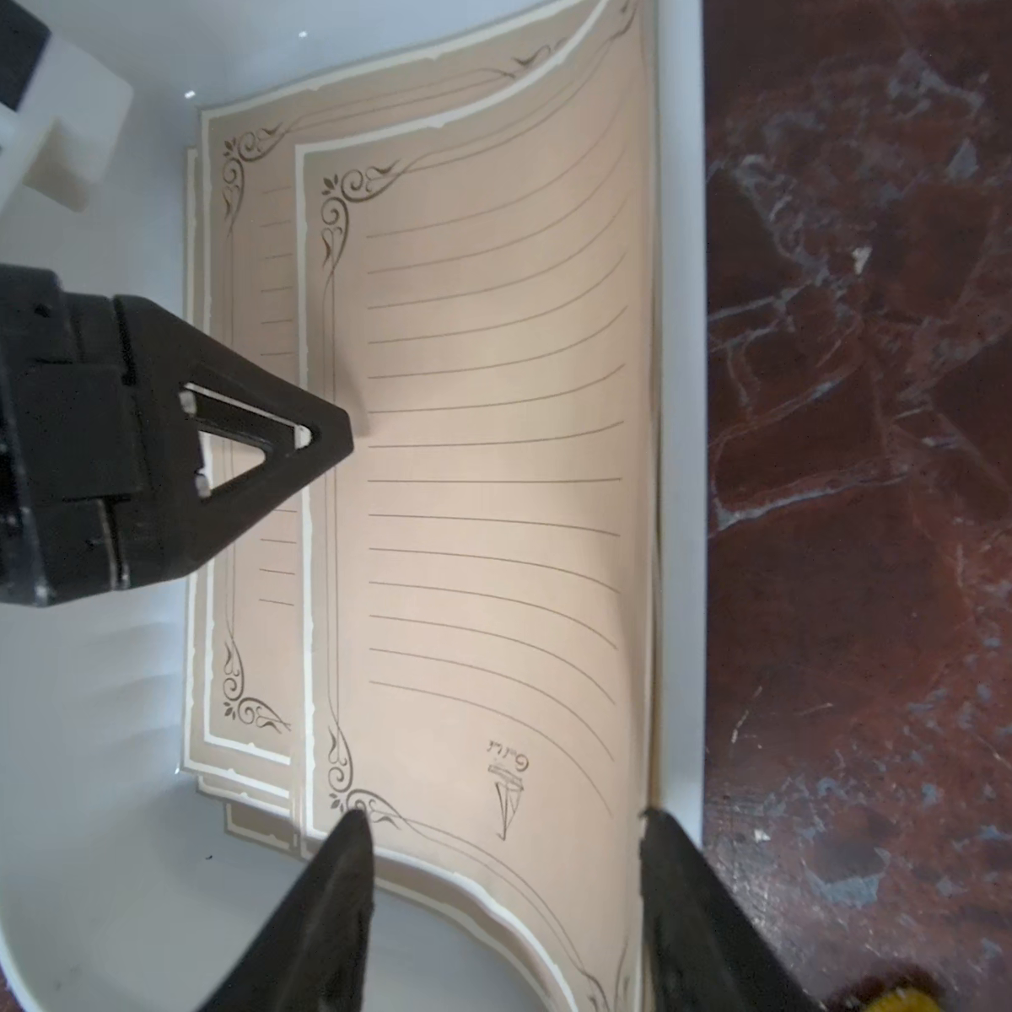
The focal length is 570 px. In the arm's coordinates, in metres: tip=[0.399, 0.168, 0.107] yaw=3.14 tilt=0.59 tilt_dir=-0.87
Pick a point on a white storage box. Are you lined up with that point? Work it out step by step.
White storage box: at (130, 901)
Going straight down, the gripper lands at: (617, 682)
Gap right in the picture ≈ -0.190 m
Gap up in the picture ≈ -0.100 m
Picture right, in the arm's axes = (cos(yaw), sin(yaw)) = (cos(3.14), sin(3.14)) = (-1.000, 0.002)
Picture up, in the arm's axes = (-sin(yaw), cos(yaw)) = (-0.002, -1.000)
Move = gap right · picture right + gap up · picture up = -0.190 · (-1.000, 0.002) + (-0.100) · (-0.002, -1.000) = (0.190, 0.100) m
Target = tip + move = (0.399, 0.168) + (0.190, 0.100) = (0.589, 0.268) m
Distance to move = √(0.190² + 0.100²) = 0.215 m
Lined up (within 0.02 m)? 0.215 ≥ 0.02, so no
